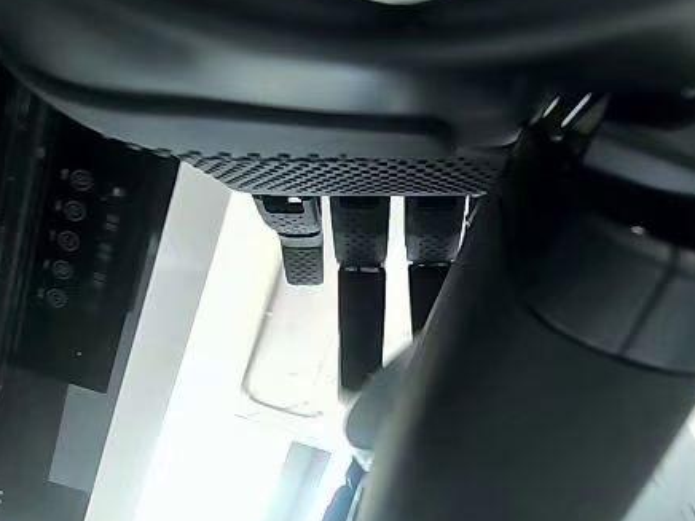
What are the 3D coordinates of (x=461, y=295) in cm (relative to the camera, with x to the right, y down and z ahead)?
(1.7, 0.5, 7.0)

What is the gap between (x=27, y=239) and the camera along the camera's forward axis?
0.421 meters

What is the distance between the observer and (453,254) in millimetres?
166

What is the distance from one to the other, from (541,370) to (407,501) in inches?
1.36

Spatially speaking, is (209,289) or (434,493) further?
(209,289)

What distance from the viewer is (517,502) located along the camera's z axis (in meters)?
0.067

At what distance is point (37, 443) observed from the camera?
46.7 centimetres

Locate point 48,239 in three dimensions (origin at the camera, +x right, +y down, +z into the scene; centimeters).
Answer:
(-24.1, -1.6, 42.2)

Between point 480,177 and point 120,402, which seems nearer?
point 480,177

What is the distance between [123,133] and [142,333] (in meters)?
0.383

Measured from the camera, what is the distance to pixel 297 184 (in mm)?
110

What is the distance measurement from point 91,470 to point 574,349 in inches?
20.56

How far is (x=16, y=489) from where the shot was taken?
0.477 m

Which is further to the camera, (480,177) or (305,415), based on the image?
(305,415)

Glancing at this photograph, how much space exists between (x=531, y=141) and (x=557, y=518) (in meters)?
0.054

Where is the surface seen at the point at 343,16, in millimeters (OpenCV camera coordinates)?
(0, -23, 47)

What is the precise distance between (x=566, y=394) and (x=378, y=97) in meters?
0.044

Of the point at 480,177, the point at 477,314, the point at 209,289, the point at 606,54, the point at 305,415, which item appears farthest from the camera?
the point at 305,415

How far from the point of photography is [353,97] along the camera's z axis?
0.054 metres

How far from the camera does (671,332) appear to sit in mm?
53

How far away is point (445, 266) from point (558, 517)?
0.112 metres

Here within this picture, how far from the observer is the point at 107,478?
0.445 m

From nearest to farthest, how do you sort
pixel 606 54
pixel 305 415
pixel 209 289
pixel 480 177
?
pixel 606 54 → pixel 480 177 → pixel 209 289 → pixel 305 415
